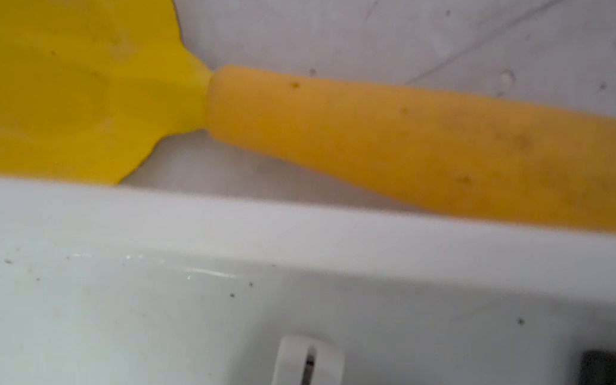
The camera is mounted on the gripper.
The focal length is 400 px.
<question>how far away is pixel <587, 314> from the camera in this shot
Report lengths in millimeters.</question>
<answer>98 millimeters</answer>
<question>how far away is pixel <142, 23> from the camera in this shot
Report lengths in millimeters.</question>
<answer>103 millimeters</answer>
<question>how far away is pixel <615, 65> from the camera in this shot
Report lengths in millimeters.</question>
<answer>104 millimeters</answer>
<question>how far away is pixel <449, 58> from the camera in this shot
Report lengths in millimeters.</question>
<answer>105 millimeters</answer>
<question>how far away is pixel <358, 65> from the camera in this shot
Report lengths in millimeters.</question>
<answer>106 millimeters</answer>
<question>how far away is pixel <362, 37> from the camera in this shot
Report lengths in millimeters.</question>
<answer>106 millimeters</answer>
